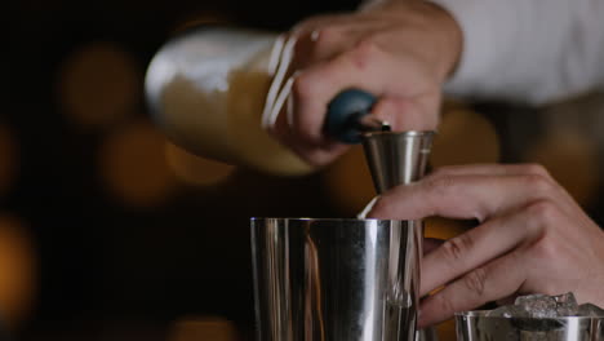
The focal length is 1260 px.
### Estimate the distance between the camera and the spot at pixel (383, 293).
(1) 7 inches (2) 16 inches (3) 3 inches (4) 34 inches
(2)

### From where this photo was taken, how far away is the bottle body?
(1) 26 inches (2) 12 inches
(1)

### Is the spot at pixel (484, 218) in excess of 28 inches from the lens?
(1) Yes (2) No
(2)

